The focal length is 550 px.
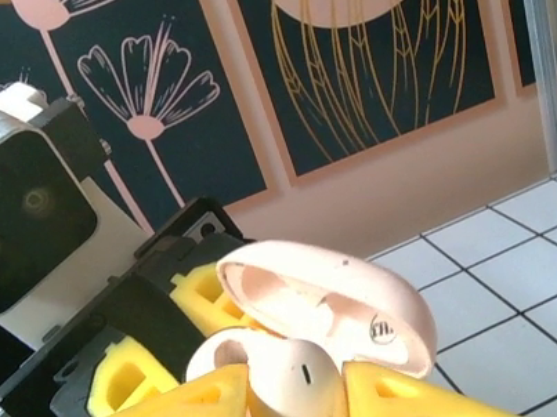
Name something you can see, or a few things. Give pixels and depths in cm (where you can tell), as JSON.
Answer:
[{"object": "charging case", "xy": [329, 296]}, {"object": "cream earbud", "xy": [295, 399], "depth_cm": 8.0}]

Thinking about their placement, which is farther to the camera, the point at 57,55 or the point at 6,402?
the point at 57,55

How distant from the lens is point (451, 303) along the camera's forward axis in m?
0.573

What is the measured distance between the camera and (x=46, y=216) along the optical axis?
0.510 feet

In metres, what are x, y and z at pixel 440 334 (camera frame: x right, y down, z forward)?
(0.159, 0.124, 0.537)

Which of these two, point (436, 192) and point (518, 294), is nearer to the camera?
point (518, 294)

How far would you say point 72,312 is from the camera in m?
0.171

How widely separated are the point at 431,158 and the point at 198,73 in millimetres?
346

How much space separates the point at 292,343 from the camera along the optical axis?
0.288 feet

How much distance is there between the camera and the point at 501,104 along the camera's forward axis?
2.524 feet

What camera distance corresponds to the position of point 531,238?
62.6 cm

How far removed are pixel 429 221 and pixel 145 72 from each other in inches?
17.51

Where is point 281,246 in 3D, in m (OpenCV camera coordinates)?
(0.001, 0.008, 0.117)

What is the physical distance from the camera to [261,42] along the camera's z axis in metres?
0.667

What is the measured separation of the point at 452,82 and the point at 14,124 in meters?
0.691

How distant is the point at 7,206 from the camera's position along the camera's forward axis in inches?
5.76

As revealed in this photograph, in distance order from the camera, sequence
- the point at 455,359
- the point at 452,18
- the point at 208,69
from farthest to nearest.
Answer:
the point at 452,18 → the point at 208,69 → the point at 455,359

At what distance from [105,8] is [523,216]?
21.87 inches
